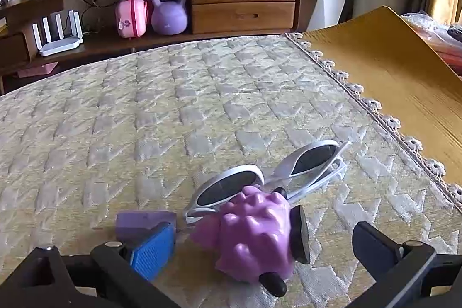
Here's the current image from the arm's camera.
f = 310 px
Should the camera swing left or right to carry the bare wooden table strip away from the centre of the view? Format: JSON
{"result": "left"}
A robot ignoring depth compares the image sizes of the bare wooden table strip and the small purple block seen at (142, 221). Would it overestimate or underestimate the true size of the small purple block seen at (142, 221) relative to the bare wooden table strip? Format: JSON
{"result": "overestimate"}
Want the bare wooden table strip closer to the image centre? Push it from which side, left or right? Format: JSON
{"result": "right"}
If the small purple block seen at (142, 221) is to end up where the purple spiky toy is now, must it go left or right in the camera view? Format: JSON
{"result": "right"}
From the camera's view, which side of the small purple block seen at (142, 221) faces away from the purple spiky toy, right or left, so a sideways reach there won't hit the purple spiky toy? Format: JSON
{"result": "left"}
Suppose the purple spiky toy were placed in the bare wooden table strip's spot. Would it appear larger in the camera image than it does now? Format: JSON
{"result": "no"}
